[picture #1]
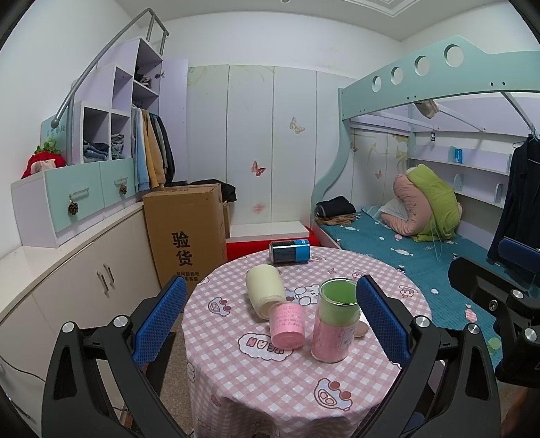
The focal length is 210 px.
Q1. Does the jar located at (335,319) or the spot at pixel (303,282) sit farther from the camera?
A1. The spot at pixel (303,282)

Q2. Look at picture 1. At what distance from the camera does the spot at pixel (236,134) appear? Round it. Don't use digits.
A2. Six feet

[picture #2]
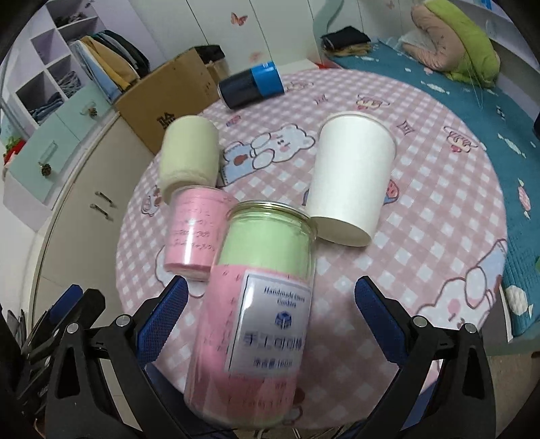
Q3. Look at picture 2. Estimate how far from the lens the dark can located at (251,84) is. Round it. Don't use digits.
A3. One foot

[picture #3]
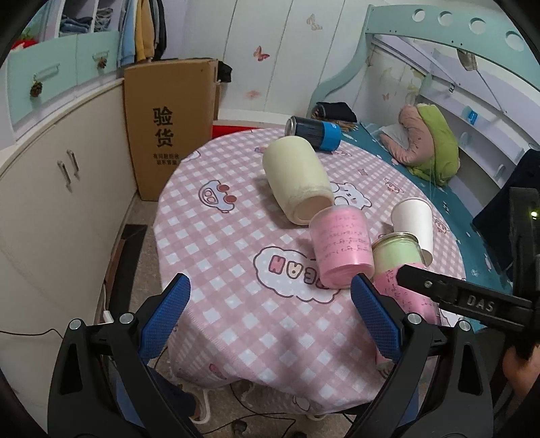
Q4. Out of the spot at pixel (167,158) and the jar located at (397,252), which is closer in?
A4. The jar located at (397,252)

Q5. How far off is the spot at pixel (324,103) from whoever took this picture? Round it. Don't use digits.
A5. Five feet

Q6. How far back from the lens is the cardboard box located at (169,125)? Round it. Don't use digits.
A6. Three feet

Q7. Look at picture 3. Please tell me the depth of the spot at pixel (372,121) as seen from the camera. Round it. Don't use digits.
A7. Six feet

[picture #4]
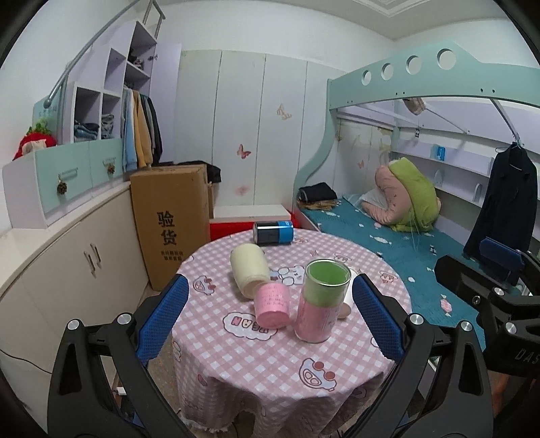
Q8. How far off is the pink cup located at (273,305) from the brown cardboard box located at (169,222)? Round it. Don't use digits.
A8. Three feet

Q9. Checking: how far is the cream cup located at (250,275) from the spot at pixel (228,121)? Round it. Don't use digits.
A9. Five feet

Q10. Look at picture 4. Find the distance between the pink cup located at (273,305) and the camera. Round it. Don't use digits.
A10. One foot

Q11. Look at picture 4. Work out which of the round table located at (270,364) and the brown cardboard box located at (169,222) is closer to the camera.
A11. The round table

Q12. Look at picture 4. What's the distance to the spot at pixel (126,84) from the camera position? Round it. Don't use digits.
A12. Four feet

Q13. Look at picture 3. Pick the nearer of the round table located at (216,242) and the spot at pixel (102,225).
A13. The round table located at (216,242)

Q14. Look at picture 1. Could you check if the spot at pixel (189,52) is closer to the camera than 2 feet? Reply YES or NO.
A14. NO

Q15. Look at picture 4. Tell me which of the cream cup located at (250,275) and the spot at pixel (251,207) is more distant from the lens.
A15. The spot at pixel (251,207)

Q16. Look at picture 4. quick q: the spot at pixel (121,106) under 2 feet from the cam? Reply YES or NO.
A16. NO

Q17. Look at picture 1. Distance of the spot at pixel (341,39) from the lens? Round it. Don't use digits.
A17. Five feet

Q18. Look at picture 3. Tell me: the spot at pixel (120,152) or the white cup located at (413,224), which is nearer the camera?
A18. The white cup located at (413,224)

